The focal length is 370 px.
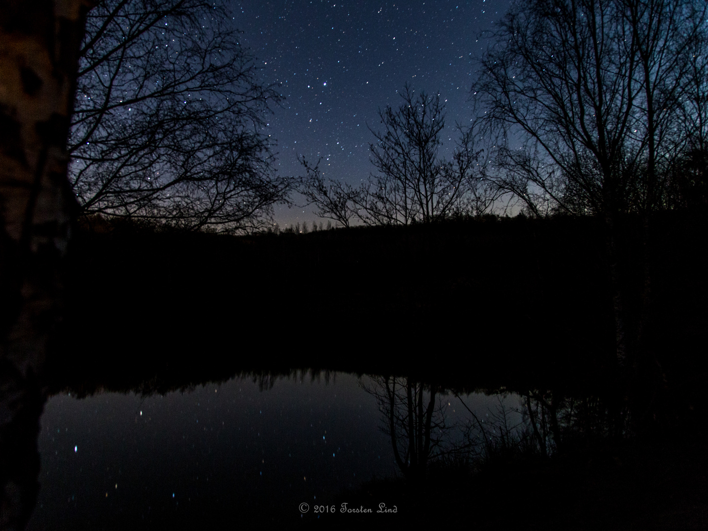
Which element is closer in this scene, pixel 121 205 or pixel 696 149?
pixel 121 205

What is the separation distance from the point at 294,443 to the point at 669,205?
25.0 ft

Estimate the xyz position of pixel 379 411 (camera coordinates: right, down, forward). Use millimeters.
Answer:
(471, 2718, 6962)

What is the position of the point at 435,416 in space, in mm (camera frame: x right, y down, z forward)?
(1448, 2674, 6643)

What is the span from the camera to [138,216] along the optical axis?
5.06m

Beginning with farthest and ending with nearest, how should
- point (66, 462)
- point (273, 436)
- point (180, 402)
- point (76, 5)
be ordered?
point (180, 402) > point (273, 436) > point (66, 462) > point (76, 5)

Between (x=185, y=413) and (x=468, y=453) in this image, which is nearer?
(x=468, y=453)

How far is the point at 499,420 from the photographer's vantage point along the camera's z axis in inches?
253

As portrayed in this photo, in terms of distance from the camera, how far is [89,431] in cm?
568

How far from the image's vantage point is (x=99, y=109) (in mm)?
4495

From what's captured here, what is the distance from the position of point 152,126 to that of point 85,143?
0.81 metres

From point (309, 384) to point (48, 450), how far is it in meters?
4.71

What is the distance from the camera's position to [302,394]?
7901mm

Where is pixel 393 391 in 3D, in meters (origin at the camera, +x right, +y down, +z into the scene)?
(0.69, 2.21, 6.57)

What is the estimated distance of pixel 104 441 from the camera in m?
5.38

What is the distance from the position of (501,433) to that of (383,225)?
538 cm

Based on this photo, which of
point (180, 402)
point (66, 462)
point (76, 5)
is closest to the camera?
point (76, 5)

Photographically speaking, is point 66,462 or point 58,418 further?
point 58,418

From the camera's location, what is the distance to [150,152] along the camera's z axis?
4.88 m

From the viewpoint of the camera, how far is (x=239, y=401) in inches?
291

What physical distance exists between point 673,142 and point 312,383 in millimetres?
7750

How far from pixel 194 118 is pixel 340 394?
5823 mm

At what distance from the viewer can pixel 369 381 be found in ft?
28.3
